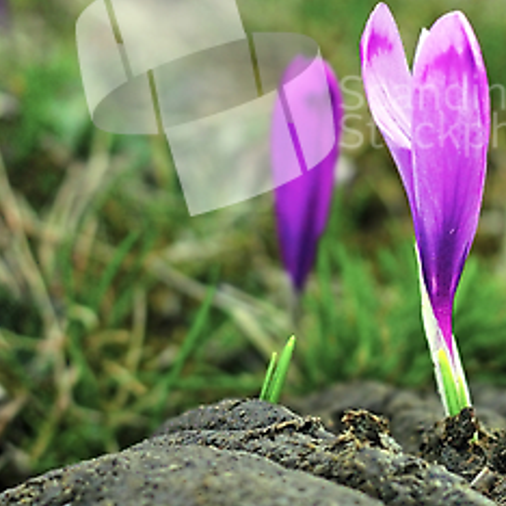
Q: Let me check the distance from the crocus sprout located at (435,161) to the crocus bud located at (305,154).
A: That's roughly 73 mm.
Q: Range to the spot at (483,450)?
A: The camera is 316 mm from the spot at (483,450).
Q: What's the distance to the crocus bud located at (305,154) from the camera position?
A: Around 374 mm.
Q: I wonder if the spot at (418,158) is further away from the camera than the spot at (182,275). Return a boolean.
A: False
